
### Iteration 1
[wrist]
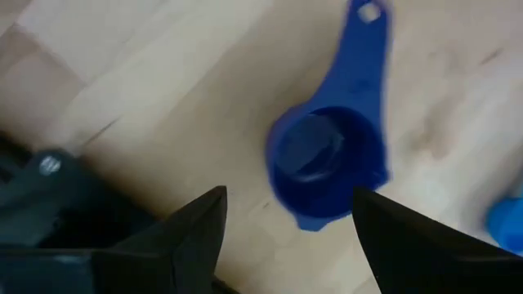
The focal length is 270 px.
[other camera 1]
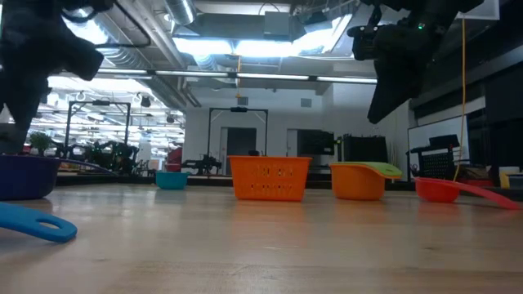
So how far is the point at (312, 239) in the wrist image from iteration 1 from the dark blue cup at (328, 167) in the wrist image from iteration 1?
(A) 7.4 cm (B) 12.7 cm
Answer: A
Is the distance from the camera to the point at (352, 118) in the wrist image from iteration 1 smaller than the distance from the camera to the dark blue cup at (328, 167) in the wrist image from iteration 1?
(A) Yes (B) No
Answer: A

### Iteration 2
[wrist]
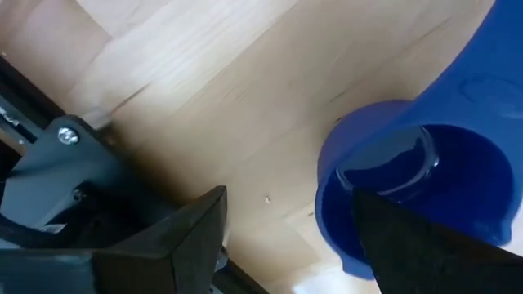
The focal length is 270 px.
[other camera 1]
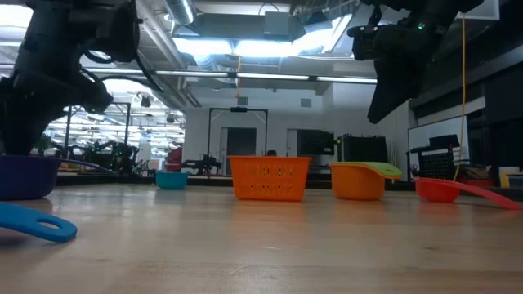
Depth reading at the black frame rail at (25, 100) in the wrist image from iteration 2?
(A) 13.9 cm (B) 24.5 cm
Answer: A
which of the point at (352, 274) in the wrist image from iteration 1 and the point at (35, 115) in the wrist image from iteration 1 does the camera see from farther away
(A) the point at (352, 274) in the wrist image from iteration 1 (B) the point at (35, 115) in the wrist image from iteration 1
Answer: A
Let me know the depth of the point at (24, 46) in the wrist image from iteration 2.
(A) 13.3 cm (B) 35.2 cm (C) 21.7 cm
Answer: A
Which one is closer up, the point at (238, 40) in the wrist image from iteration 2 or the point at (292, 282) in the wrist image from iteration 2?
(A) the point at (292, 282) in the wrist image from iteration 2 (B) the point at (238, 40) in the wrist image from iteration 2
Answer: B
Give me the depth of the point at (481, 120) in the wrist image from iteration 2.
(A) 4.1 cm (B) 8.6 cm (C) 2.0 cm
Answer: B
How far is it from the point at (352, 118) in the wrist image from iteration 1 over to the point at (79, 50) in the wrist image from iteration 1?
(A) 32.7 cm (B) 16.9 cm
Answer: B
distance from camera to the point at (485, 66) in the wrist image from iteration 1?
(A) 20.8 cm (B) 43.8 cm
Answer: A
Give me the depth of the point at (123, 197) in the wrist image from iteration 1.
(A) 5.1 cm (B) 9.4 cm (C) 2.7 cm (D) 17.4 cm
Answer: D
